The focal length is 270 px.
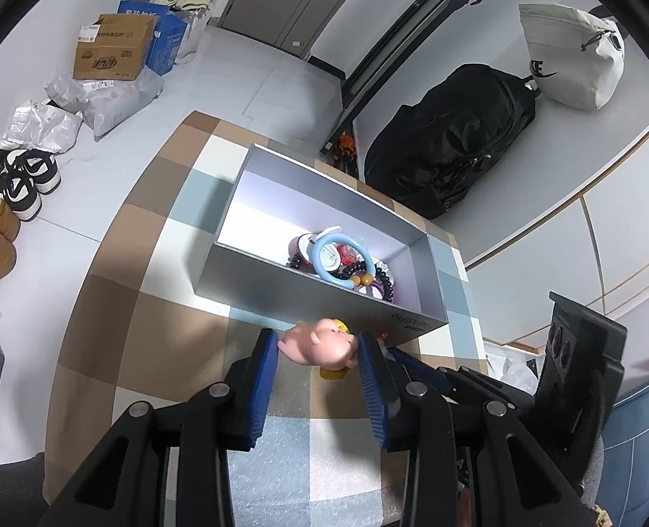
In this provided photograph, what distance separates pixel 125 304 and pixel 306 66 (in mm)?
2314

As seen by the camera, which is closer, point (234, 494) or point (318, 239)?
point (234, 494)

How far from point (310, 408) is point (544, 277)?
707 mm

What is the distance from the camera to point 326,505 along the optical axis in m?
0.13

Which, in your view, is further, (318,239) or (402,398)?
(318,239)

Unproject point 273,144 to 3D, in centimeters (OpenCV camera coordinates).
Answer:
(-6.0, -14.2, 29.8)

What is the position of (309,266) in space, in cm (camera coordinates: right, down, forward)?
(-1.2, 0.3, 21.7)

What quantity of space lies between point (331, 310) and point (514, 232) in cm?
44.5

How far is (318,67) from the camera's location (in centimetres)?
192.2

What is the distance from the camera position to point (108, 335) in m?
0.12

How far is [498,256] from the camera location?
1.617ft

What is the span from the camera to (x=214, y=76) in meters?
1.06

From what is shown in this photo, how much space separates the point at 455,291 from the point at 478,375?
187mm

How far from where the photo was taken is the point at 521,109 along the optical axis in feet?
1.22

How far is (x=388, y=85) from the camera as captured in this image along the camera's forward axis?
110.3 centimetres

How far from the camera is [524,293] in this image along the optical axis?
626 millimetres

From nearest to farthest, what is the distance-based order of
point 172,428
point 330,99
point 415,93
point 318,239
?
point 172,428 → point 318,239 → point 415,93 → point 330,99

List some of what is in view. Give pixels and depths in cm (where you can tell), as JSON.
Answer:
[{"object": "floor stand cardboard boxes", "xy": [112, 49]}, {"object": "black backpack", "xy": [449, 133], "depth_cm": 44.4}, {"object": "pink pig toy", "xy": [318, 346], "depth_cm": 10.8}, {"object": "grey open box", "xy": [272, 288], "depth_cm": 15.4}, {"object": "light blue ring", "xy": [336, 257]}]
